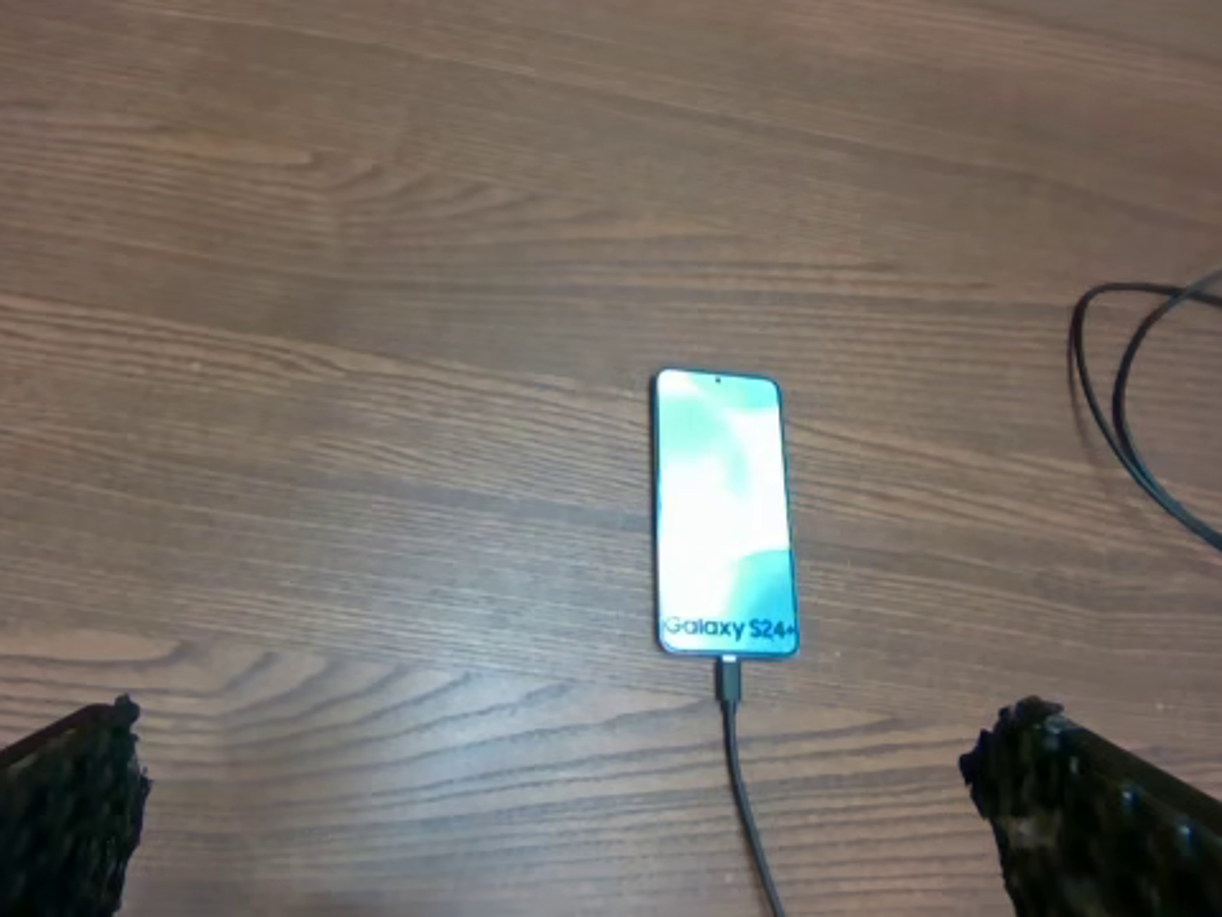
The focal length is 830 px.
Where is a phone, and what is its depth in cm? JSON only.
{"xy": [724, 556], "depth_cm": 44.1}
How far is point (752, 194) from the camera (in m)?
0.530
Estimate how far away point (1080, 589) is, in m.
0.482
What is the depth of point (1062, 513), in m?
0.497
